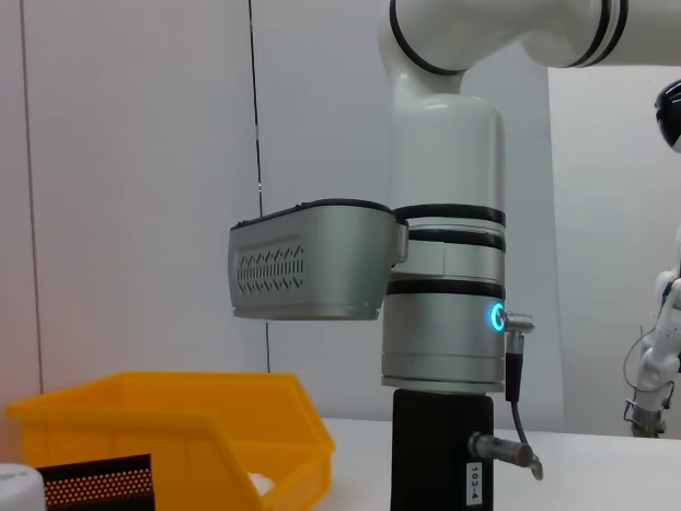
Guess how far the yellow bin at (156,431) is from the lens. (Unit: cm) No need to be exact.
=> 47 cm.
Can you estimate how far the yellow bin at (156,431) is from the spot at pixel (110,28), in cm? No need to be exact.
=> 45 cm.
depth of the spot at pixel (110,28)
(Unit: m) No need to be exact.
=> 0.71 m.
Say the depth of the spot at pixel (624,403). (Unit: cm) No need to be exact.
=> 230 cm.
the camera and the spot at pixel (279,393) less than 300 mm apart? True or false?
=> False.
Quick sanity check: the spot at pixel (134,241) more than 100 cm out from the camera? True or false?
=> False.
